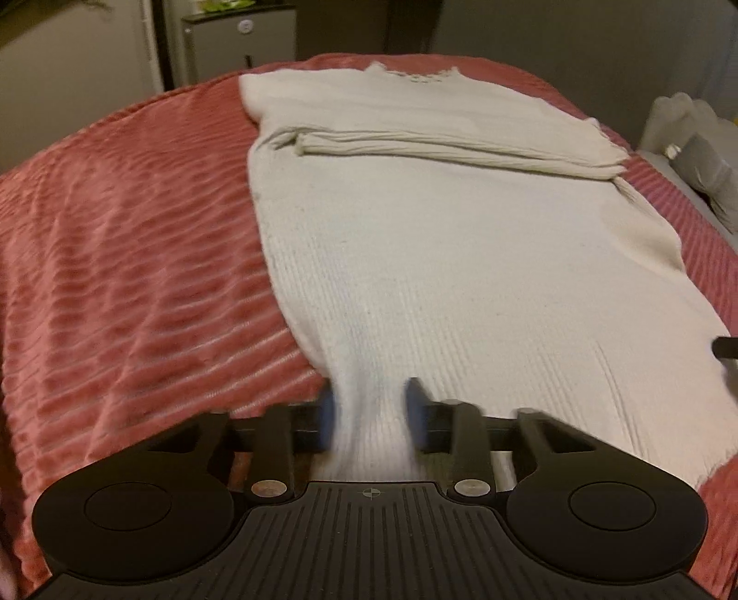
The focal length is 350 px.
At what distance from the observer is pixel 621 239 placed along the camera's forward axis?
0.800 ft

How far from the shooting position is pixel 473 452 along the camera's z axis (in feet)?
0.246

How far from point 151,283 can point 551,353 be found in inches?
8.89

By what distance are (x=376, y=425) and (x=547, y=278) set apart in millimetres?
147

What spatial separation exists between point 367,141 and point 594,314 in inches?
8.57

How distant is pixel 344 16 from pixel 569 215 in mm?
1719

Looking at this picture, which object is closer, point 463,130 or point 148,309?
point 148,309

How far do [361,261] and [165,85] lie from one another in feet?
4.558

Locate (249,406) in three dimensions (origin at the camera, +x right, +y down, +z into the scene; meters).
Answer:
(-0.052, 0.044, 0.140)

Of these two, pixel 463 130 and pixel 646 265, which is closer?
pixel 646 265

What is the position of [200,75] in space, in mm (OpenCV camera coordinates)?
(-604, -821, 921)

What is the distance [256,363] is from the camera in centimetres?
15.2

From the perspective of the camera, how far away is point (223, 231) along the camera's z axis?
195mm

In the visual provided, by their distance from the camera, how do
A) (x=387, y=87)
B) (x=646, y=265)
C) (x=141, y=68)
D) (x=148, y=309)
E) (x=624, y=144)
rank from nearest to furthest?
(x=148, y=309), (x=646, y=265), (x=387, y=87), (x=624, y=144), (x=141, y=68)

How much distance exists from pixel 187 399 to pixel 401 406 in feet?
0.311

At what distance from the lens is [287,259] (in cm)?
18.4

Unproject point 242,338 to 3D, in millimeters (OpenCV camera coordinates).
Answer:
(-61, 15, 158)

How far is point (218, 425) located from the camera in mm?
83

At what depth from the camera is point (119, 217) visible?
19.4 cm

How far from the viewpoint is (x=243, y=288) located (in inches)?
6.85

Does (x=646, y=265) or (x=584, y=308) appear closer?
(x=584, y=308)

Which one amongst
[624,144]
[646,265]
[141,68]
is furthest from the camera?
[141,68]

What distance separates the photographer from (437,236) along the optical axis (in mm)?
210
